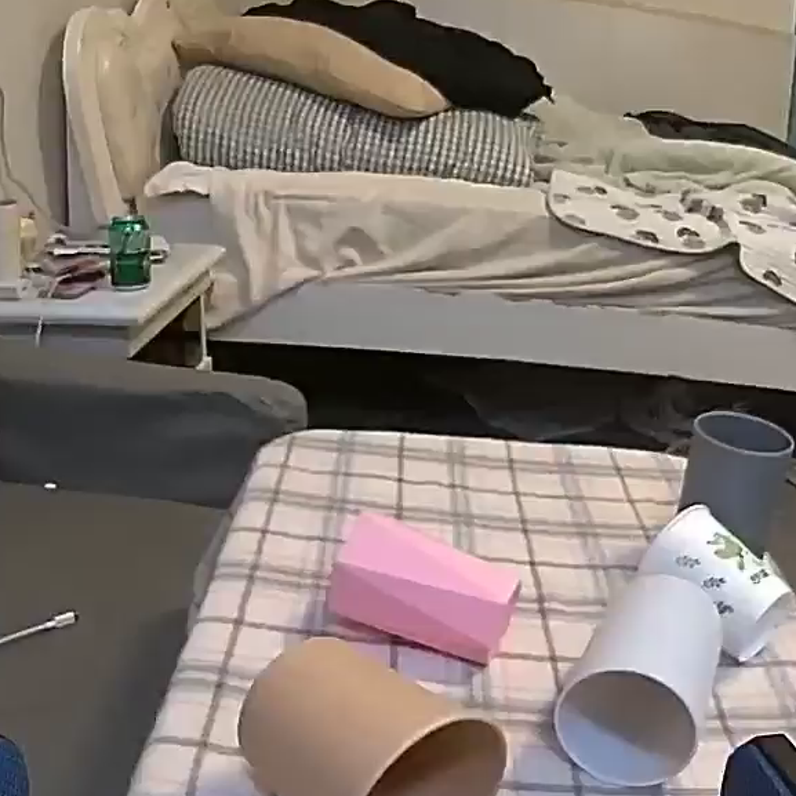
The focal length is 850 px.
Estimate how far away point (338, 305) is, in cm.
170.5
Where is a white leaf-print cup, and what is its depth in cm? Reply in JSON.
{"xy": [722, 582], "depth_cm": 46.5}
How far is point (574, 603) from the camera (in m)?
0.531
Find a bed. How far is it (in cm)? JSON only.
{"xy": [542, 244], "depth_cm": 163.3}
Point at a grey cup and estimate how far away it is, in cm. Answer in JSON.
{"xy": [738, 472], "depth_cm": 51.4}
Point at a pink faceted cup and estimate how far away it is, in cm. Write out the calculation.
Location: (425, 585)
Edges: (333, 560), (511, 616)
Span in pixels = sqrt((511 - 333)^2 + (616 - 560)^2) = 187 px
Actual span: about 10.2 cm
Distance = focal length * actual span / span in pixels = 850 * 10.2 / 187 = 46.4 cm
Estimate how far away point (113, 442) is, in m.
1.029
